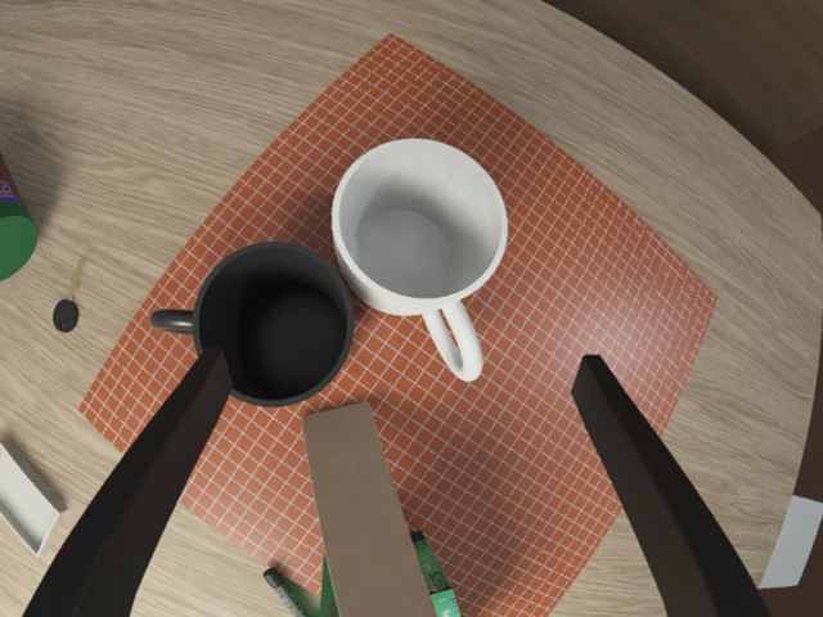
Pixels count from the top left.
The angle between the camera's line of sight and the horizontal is 78 degrees.
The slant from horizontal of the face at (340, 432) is 42 degrees.
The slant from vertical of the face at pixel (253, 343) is 90 degrees.
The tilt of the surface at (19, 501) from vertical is 90 degrees.
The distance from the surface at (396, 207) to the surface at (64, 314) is 247 millimetres.
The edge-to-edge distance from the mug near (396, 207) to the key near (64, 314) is 187 millimetres.
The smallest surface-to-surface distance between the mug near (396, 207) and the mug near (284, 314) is 6 millimetres.
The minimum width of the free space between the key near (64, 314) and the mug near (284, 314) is 95 millimetres.
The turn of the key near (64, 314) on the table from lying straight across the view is 83 degrees.
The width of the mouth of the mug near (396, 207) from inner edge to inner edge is 78 millimetres.
